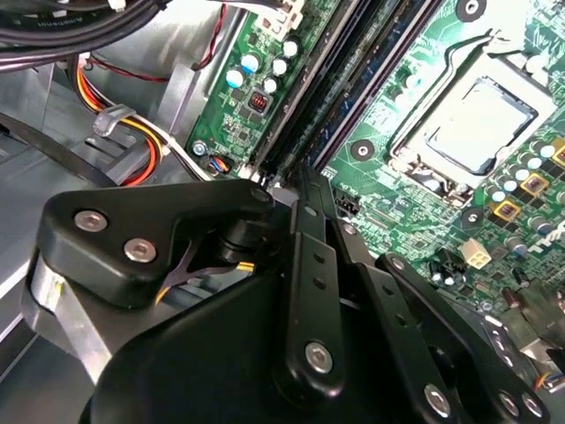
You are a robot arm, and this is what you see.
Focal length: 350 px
Query: What distance separates point (387, 126) from the camera?
Result: 173 millimetres
Query: ok so point (375, 271) and point (62, 286), which one is further away from the camera in this shot
Result: point (375, 271)
Query: Give the range difference of point (372, 237) relative to point (237, 92).
Result: 40 millimetres
Query: What's the z-distance of point (488, 359) from the camera?
Result: 93 millimetres
